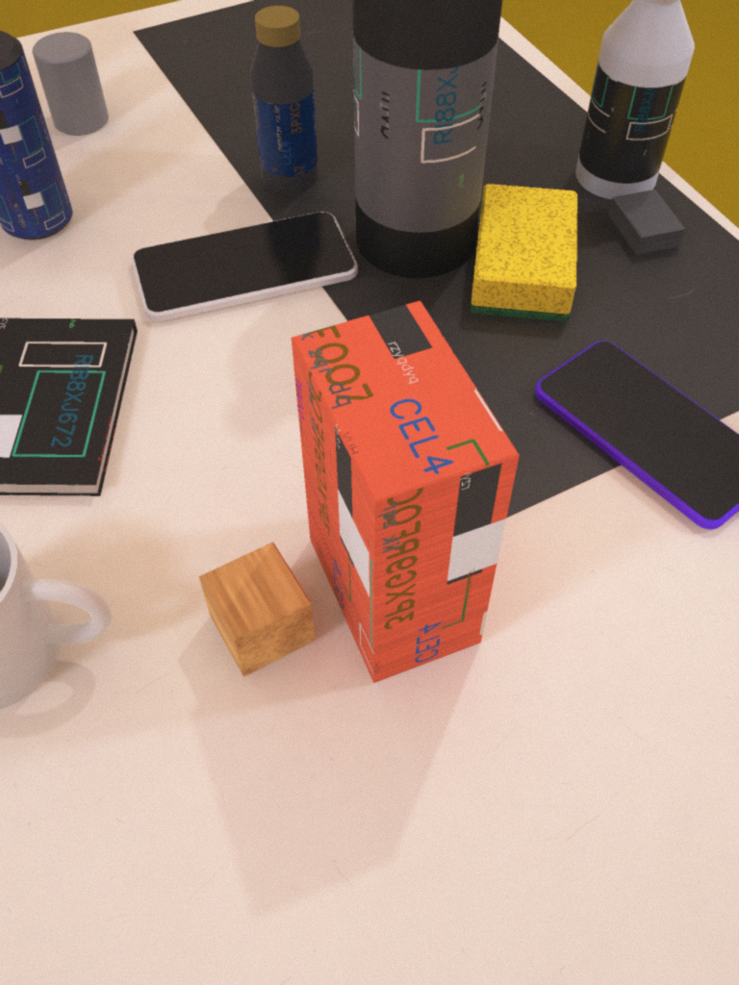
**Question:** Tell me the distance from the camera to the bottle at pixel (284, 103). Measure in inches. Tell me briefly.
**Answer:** 26.1 inches, roughly.

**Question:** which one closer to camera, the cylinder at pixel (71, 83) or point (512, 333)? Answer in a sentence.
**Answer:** I'd say point (512, 333).

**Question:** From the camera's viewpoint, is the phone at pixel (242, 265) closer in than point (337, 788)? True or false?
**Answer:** false

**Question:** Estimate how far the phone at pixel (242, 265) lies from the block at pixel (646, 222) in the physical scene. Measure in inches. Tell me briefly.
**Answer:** Estimated: 11.4 inches.

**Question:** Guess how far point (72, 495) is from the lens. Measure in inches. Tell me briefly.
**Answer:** Around 21.9 inches.

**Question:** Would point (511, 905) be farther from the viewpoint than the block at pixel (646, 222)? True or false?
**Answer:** false

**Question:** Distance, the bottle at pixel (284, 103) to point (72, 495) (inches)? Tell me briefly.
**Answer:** Roughly 12.5 inches.

